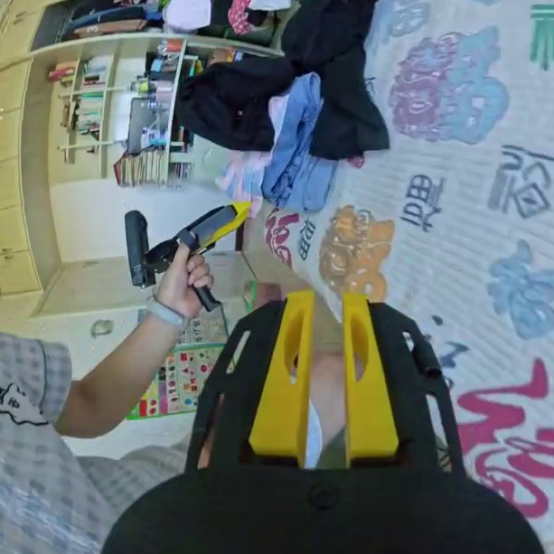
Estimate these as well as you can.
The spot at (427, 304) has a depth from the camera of 10.0 in.
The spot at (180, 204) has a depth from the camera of 92.3 in.
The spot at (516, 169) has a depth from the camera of 5.9 in.
